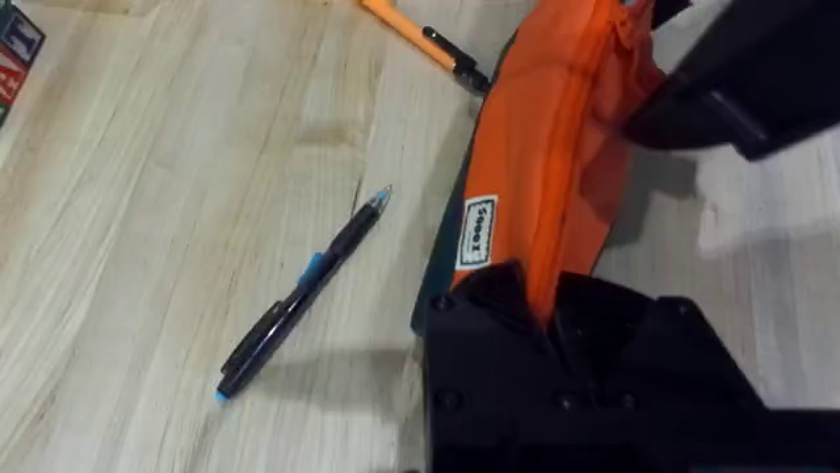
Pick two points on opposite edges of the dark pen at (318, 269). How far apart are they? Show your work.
Actual size ≈ 14.1 cm
Opposite edges: (218, 395), (383, 189)
Size in pixels = √((383 − 218)² + (395 − 189)²) = 264 px
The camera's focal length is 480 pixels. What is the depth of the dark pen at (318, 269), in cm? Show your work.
Distance from the camera = focal length × actual size / size in pixels = 480 × 14.1 / 264 = 25.6 cm
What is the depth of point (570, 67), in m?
0.203
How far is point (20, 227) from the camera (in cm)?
28.8
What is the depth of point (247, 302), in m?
0.268
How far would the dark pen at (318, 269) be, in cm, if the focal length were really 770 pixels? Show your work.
Distance from the camera = focal length × actual size / size in pixels = 770 × 14.1 / 264 = 41.1 cm
